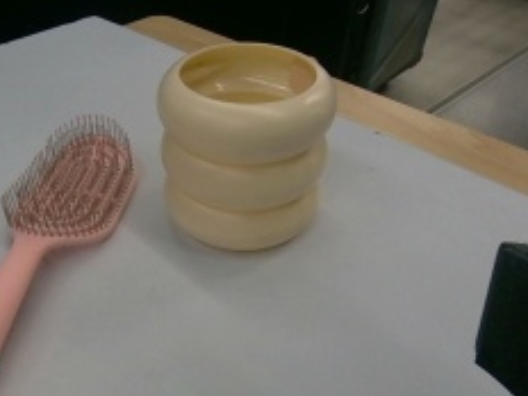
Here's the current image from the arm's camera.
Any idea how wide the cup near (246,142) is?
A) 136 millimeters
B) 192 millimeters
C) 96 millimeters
C
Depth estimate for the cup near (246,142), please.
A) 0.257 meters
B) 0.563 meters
A
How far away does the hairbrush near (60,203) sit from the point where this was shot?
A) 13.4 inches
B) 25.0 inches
A
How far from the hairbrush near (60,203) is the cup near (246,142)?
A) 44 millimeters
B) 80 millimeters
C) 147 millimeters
C
